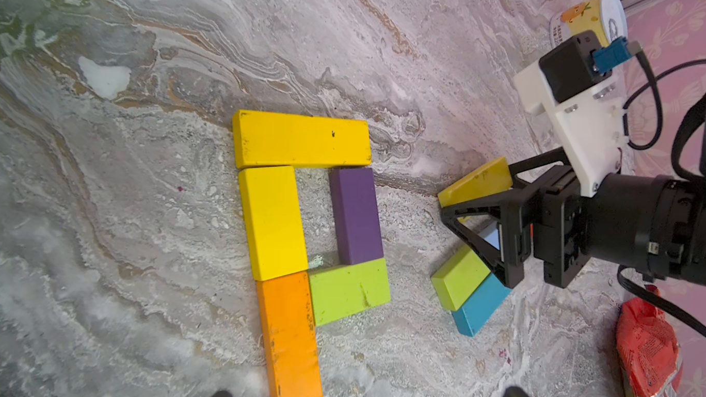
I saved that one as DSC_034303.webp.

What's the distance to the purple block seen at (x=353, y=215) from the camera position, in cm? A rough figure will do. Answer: 24 centimetres
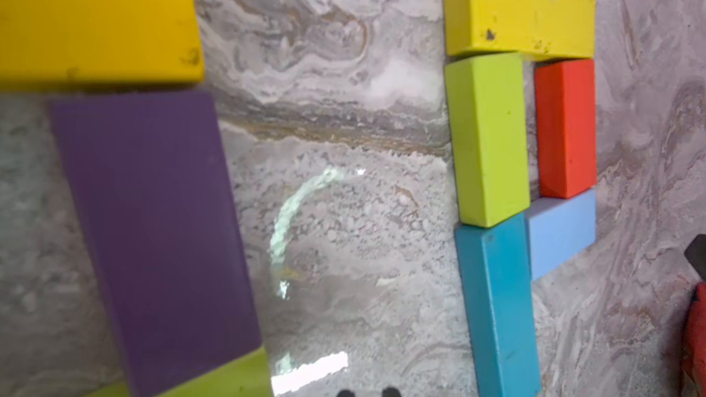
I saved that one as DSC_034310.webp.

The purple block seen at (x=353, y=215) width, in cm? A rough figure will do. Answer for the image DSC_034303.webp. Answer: 3 centimetres
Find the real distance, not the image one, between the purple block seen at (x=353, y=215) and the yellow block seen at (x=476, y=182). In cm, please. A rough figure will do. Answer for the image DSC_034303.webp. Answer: 13 centimetres
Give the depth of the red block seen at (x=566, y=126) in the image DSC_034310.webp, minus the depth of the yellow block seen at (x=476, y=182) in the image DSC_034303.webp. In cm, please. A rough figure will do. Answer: -15 centimetres
